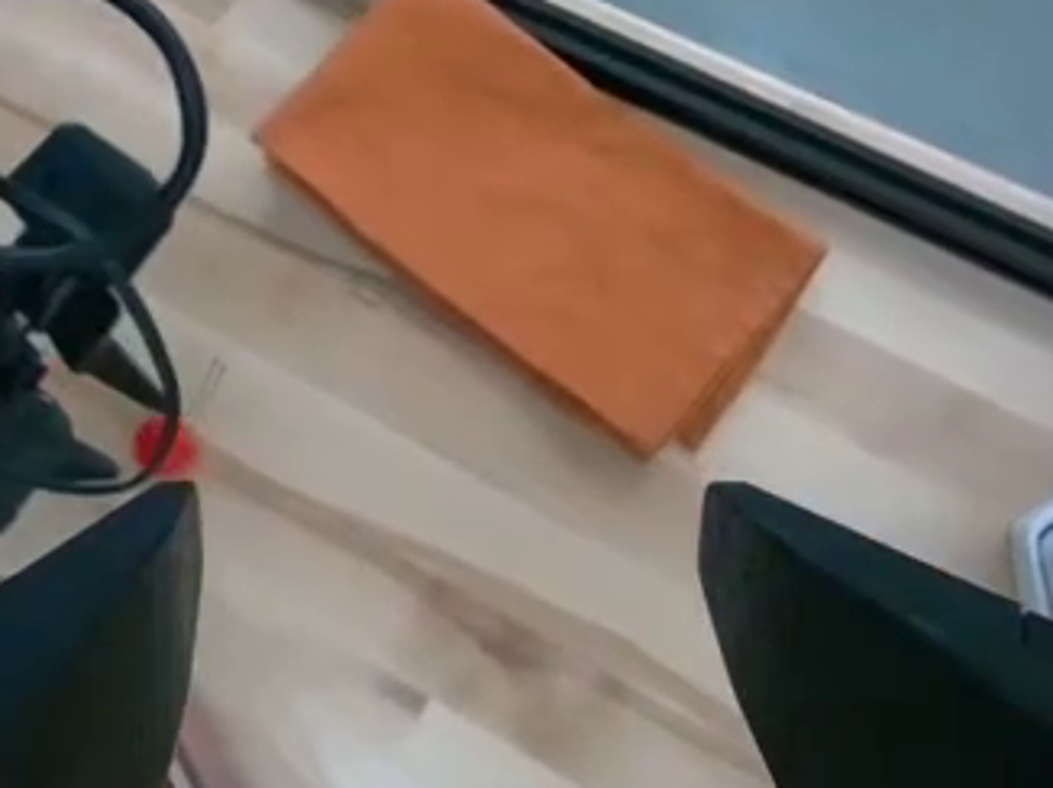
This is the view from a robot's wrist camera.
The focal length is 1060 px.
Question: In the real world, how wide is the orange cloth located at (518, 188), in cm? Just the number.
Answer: 12.0

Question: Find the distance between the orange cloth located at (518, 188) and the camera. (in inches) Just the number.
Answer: 18.5

